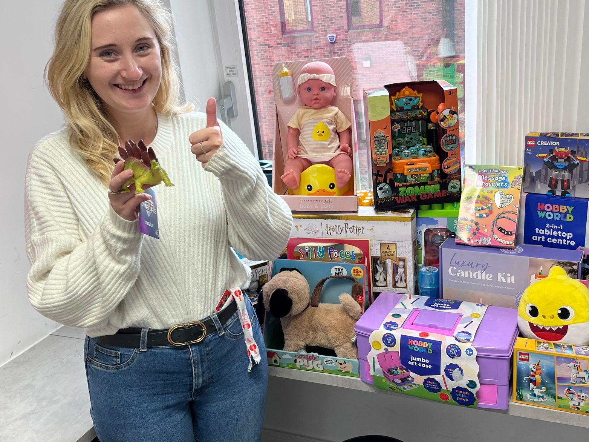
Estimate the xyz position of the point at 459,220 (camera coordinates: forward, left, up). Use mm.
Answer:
(1561, -456, 3)

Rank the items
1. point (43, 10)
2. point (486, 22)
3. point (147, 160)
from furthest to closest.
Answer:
point (43, 10) > point (486, 22) > point (147, 160)

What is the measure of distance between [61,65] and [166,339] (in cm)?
60

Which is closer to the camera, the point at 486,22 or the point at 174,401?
the point at 174,401

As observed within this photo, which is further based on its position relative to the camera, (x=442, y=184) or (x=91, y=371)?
(x=442, y=184)

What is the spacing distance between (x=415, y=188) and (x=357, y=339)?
476 millimetres

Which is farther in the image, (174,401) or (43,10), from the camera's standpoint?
(43,10)

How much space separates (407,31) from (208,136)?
3.17 ft

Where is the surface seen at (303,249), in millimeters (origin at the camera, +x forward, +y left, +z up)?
(1714, -28, -86)

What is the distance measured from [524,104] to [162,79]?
3.17 ft

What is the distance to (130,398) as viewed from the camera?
4.02 feet

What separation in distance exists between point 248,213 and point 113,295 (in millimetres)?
313

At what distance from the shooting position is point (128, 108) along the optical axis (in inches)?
47.8

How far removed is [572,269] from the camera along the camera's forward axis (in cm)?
138

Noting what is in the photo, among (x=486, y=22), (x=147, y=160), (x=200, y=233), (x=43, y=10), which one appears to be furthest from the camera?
(x=43, y=10)

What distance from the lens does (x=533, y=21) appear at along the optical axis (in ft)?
4.91

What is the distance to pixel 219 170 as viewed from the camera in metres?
1.14

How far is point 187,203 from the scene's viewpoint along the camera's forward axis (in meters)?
1.26

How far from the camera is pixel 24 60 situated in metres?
1.78

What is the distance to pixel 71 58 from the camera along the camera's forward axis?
1.18 metres

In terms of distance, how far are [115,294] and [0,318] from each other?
80 cm

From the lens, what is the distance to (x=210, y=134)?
113cm

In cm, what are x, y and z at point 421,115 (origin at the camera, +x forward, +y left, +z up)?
(163, -37, 30)
